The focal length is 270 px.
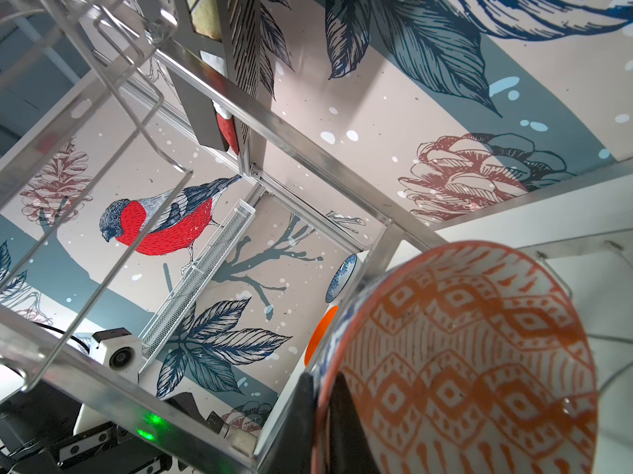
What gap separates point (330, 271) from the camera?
0.85 m

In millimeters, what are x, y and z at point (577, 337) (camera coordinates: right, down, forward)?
(115, 42, 116)

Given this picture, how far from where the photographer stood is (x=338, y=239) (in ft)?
2.78

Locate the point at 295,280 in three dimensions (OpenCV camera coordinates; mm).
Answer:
(-64, 125, 821)

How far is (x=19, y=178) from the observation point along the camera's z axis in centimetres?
13.5

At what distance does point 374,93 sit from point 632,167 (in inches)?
10.60

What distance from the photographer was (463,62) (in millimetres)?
264

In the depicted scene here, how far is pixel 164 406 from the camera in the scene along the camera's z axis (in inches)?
5.44

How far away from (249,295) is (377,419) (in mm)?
710

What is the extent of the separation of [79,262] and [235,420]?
22.59 inches

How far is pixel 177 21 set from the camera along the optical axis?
0.19 m

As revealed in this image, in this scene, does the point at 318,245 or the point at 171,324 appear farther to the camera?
the point at 318,245

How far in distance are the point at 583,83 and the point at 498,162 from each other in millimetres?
112

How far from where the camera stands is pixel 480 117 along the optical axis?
0.30 meters

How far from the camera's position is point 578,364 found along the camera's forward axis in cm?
11.5

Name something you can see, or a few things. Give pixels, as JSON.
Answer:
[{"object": "orange patterned bowl", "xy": [470, 360]}]

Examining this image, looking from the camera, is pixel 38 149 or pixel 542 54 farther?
pixel 542 54

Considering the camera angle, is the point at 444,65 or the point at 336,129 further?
the point at 336,129
